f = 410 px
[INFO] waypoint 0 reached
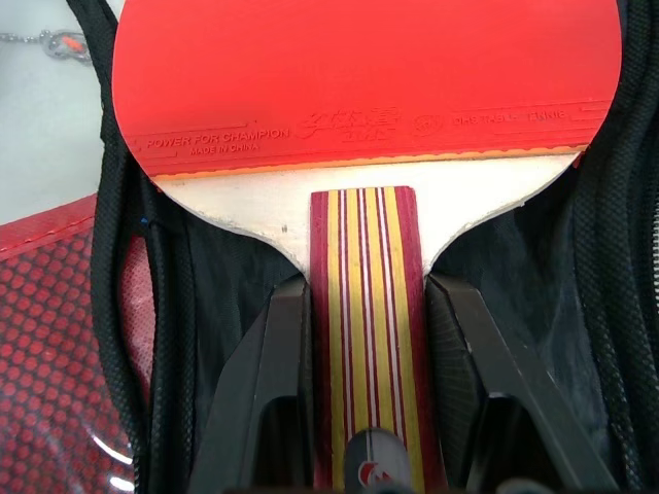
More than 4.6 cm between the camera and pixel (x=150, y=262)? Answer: Yes.
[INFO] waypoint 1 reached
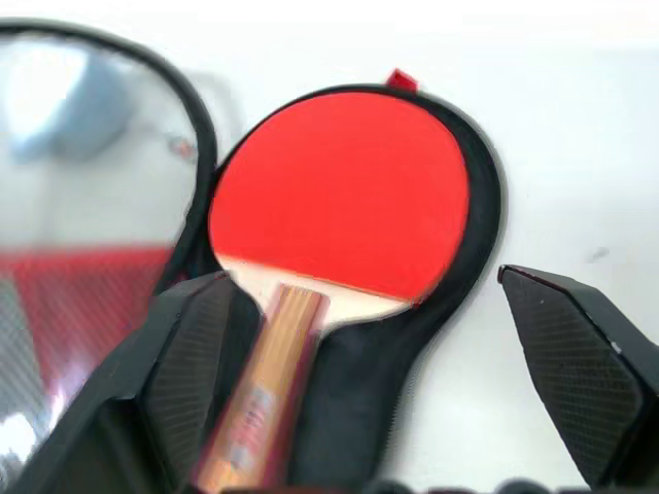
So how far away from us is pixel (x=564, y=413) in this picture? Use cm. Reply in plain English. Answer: Roughly 7.8 cm from the viewpoint.
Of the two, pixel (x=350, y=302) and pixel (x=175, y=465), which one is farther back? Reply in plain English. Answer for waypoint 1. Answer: Pixel (x=350, y=302) is deeper.
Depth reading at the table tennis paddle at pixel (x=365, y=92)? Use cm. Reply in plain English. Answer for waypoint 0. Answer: The table tennis paddle at pixel (x=365, y=92) sits about 10.1 cm away.
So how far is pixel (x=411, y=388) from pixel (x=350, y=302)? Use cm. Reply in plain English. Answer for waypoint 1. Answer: Best guess: 5.4 cm.
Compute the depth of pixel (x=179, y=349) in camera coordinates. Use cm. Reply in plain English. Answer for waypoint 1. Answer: Its depth is about 7.1 cm.
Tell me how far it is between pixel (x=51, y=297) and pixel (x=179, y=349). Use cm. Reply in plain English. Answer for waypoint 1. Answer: Just about 18.5 cm.
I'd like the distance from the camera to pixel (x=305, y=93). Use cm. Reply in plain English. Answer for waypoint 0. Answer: The camera is 10.3 cm from pixel (x=305, y=93).
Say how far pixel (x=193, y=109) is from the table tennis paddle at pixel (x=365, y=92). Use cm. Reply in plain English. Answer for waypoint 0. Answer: That's roughly 4.4 cm.
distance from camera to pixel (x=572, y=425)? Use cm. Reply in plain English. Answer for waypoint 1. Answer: 7.5 cm, roughly.
